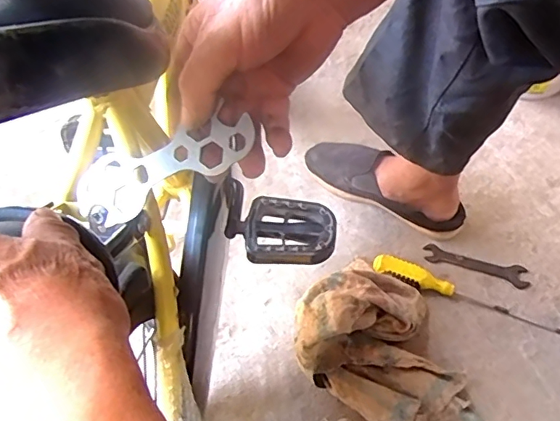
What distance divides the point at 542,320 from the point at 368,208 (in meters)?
0.277

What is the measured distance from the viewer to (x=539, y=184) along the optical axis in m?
0.769

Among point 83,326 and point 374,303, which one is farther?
point 374,303

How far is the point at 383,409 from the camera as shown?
1.802 ft

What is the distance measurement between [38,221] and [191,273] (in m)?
0.210

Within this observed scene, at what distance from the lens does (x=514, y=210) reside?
742 millimetres

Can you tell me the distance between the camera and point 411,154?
0.606 m

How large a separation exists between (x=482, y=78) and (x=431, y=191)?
0.732ft

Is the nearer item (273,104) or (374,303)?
(273,104)

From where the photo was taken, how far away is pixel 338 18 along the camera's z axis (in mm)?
279

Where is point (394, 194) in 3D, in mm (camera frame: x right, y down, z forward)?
(160, -23, 679)

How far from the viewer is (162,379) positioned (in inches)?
13.78

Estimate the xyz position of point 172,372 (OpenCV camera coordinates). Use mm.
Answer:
(-78, 117, 354)

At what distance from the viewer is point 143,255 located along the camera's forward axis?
1.158ft

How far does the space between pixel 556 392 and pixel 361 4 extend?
541 mm

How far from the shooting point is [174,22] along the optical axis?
44.5 centimetres

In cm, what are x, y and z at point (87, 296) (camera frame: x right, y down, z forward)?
(-6.3, 2.8, 16.0)

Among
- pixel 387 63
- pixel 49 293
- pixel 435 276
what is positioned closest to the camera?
pixel 49 293

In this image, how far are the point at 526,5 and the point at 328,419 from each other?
46.7cm

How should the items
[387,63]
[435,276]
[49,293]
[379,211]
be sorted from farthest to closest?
[379,211], [435,276], [387,63], [49,293]

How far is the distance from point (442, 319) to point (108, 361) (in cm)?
58.9

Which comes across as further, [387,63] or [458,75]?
[387,63]

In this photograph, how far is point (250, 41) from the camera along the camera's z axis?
25.9 cm
